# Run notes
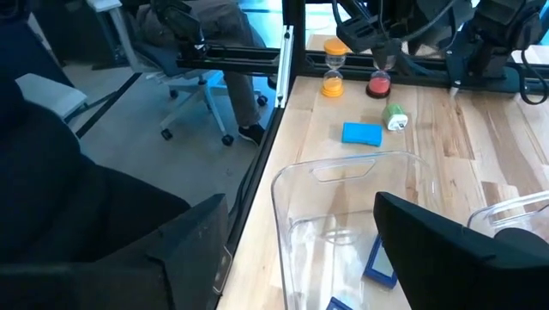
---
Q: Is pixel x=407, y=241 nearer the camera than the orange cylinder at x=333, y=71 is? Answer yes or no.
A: yes
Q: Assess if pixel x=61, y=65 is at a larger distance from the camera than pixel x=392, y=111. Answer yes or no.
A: yes
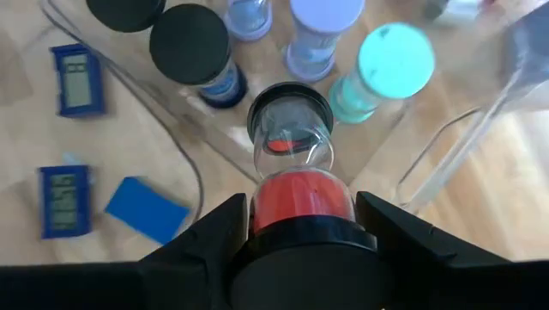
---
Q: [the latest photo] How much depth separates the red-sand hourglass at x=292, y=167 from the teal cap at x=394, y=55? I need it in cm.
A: about 7.3 cm
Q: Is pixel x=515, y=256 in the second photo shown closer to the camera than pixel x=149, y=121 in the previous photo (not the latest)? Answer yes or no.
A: yes
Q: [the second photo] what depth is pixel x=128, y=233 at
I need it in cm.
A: about 25.5 cm
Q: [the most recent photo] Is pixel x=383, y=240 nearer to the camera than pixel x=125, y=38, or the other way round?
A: pixel x=383, y=240
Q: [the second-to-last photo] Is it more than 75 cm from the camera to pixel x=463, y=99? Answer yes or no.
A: no
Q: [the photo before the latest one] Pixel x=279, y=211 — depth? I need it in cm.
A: about 30.6 cm
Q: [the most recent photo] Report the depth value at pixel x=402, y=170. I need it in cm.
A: about 25.7 cm
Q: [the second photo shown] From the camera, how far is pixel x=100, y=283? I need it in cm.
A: about 3.5 cm
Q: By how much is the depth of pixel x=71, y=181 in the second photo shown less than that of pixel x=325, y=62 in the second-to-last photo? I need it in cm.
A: 37.9 cm
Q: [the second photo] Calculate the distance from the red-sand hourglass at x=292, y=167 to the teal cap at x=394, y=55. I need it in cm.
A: about 11.4 cm
